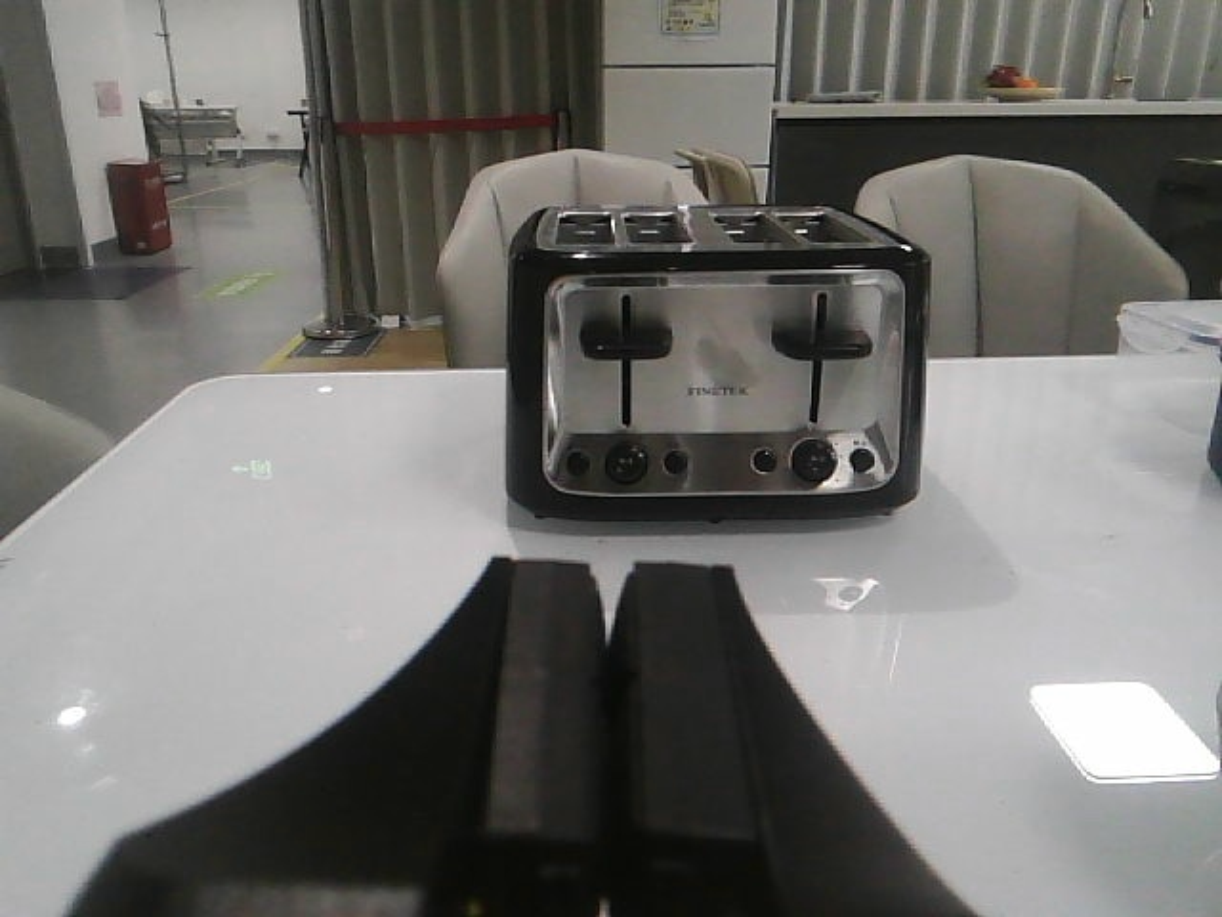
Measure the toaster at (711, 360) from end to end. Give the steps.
Physical span ≈ 25.4 cm
Opposite edges: (506, 360), (925, 360)
Span in pixels = 925 − 506 = 419 px
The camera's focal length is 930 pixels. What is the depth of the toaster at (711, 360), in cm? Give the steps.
Depth = focal length × physical span ÷ span in pixels = 930 × 25.4 ÷ 419 = 56.4 cm
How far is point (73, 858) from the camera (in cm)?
34.5
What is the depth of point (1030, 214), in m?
1.477
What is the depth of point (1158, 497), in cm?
64.3
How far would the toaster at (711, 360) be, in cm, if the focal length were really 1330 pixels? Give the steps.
Depth = focal length × physical span ÷ span in pixels = 1330 × 25.4 ÷ 419 = 80.6 cm
